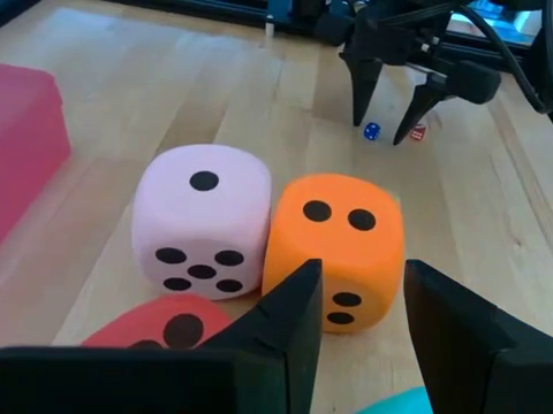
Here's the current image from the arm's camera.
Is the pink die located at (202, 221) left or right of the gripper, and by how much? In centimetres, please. left 8.1
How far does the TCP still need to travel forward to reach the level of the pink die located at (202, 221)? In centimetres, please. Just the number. 10.2
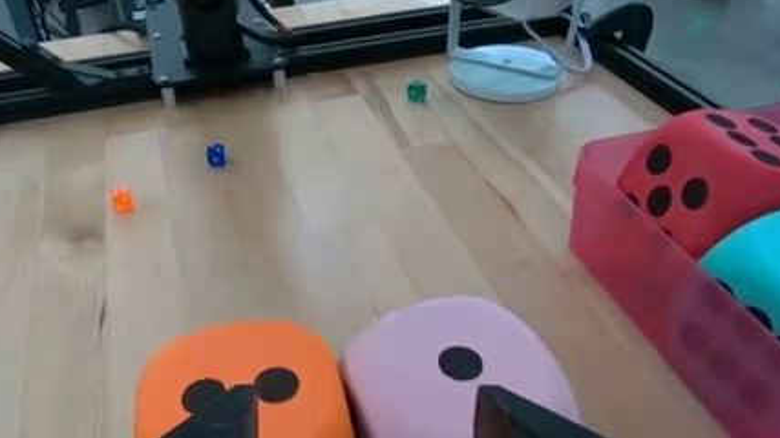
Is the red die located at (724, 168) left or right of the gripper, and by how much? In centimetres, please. right 18.7
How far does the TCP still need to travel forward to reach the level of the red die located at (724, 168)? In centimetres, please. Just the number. 19.8
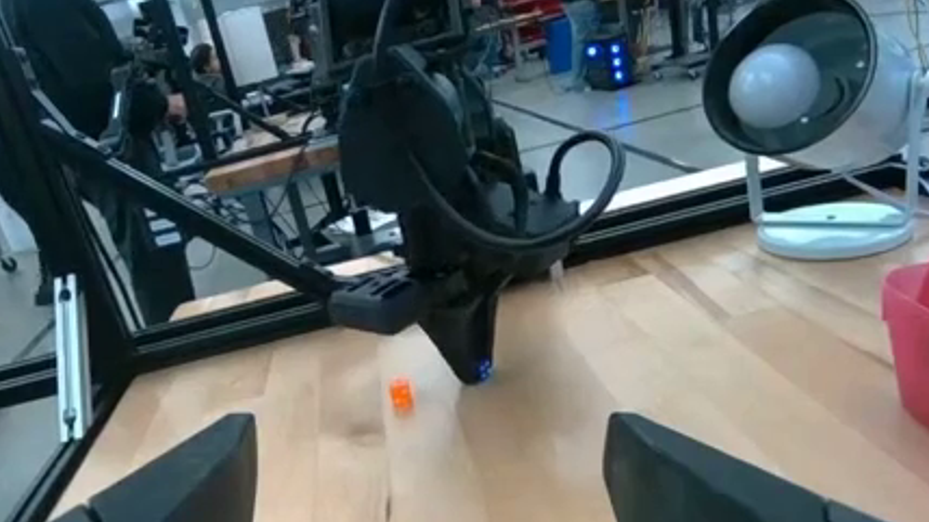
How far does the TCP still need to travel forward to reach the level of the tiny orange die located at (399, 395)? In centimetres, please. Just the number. 33.9
